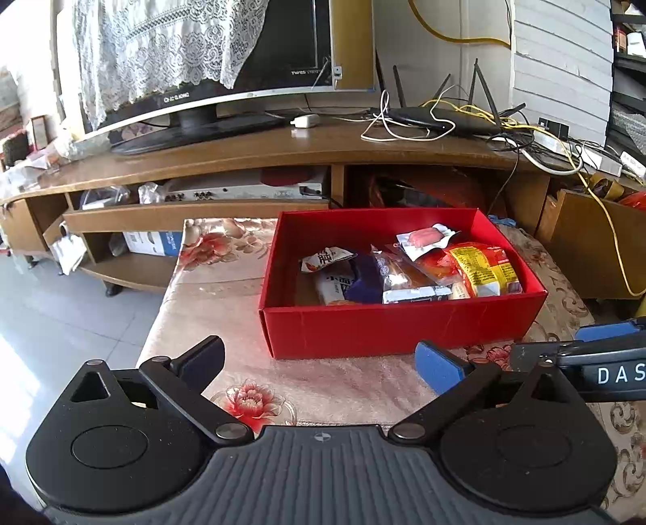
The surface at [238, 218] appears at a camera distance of 485 millimetres.
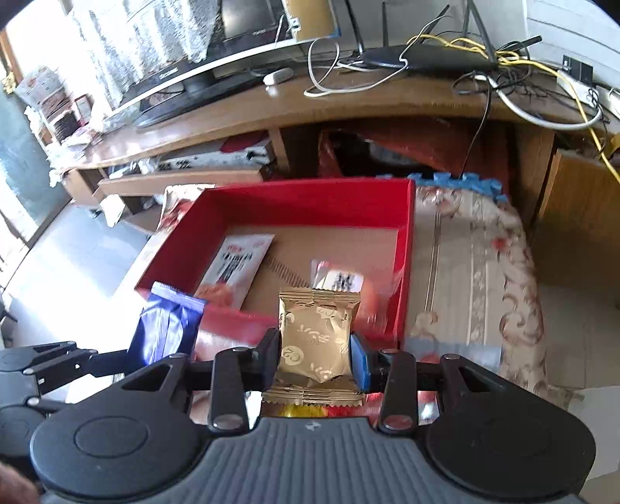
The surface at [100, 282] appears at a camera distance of 957 millimetres.
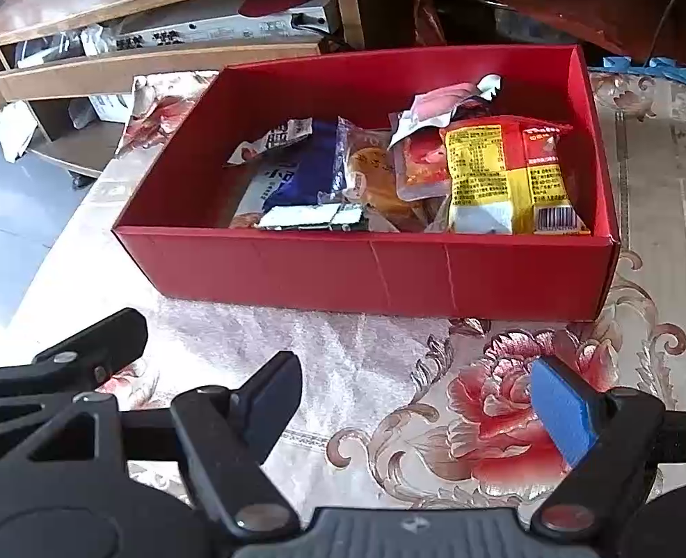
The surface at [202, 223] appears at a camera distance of 375 millimetres.
